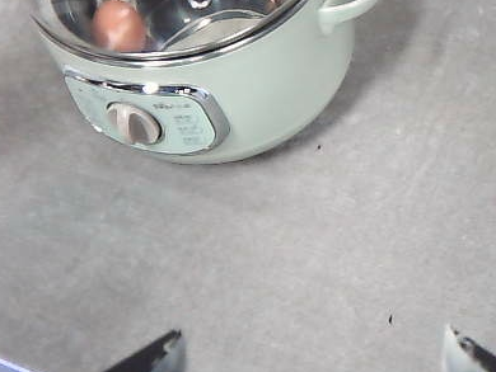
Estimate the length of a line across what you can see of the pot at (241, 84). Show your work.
True size ~ 22.5 cm
Edge pixels: (47, 48), (352, 48)
Size in the image = 352 - 47 = 305 px
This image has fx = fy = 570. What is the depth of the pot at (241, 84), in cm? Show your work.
Depth = focal length * true size / size in the image = 570 * 22.5 / 305 = 42.0 cm
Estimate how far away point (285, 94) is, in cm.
42.4
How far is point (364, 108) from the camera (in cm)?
50.5
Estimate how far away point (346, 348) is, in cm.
41.3
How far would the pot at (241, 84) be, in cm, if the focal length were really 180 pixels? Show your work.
Depth = focal length * true size / size in the image = 180 * 22.5 / 305 = 13.3 cm
